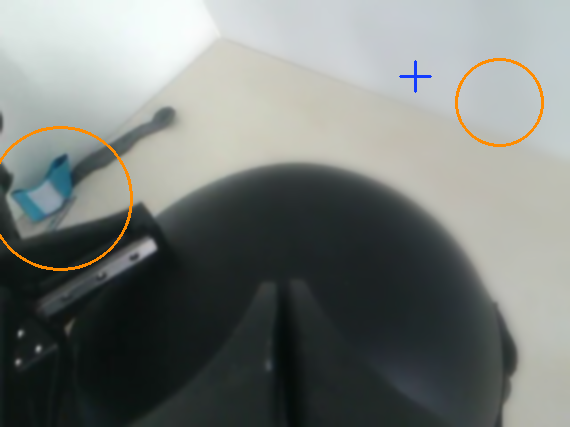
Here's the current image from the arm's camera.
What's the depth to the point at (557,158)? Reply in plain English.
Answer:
About 23.1 inches from the camera.
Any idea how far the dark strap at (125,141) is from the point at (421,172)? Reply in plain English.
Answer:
roughly 24.8 inches
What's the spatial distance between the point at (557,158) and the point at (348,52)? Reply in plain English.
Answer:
~13.9 inches
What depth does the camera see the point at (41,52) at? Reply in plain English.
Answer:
32.4 inches.
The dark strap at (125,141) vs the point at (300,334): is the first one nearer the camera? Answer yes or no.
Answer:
No
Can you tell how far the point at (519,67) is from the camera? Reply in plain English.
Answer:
The point at (519,67) sits about 20.4 inches away.
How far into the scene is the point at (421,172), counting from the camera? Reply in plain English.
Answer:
The depth is 25.5 inches.
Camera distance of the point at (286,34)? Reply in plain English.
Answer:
Approximately 33.0 inches.
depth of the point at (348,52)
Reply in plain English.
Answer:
Somewhere near 29.1 inches.
